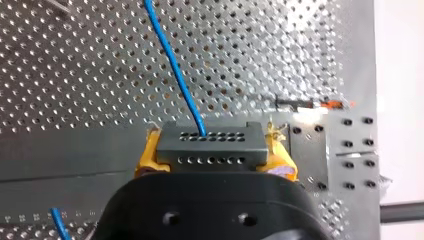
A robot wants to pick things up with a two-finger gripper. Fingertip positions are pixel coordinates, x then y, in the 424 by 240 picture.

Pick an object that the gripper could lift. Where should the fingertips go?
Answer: [[311, 117], [313, 92]]

